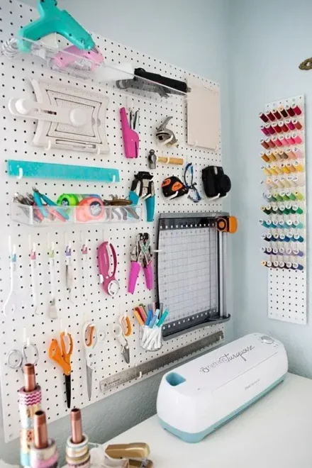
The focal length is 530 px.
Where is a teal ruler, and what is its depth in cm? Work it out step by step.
Pixel: (60, 171)
Edge pixels: (8, 166), (118, 175)
Apparent span = √((118 − 8)² + (175 − 166)²) = 110 px
Real span ≈ 28.1 cm
Depth = focal length × real span ÷ apparent span = 530 × 28.1 ÷ 110 = 135.4 cm
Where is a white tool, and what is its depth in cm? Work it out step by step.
Pixel: (219, 386)
Edge pixels: (161, 421), (283, 346)
Apparent span = √((283 − 161)² + (421 − 346)²) = 143 px
Real span ≈ 39.2 cm
Depth = focal length × real span ÷ apparent span = 530 × 39.2 ÷ 143 = 145.3 cm
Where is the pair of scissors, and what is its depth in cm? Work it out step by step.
Pixel: (89, 353)
Edge pixels: (89, 322), (89, 400)
Apparent span = 400 − 322 = 78 px
Real span ≈ 20.9 cm
Depth = focal length × real span ÷ apparent span = 530 × 20.9 ÷ 78 = 142.0 cm
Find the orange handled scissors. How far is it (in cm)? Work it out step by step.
Pixel: (63, 359)
Edge pixels: (60, 333), (69, 407)
Apparent span = √((69 − 60)² + (407 − 333)²) = 75 px
Real span ≈ 19.0 cm
Depth = focal length × real span ÷ apparent span = 530 × 19.0 ÷ 75 = 134.3 cm
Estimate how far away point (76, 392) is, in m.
1.42
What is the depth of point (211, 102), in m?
1.83
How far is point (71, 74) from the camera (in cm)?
139.7
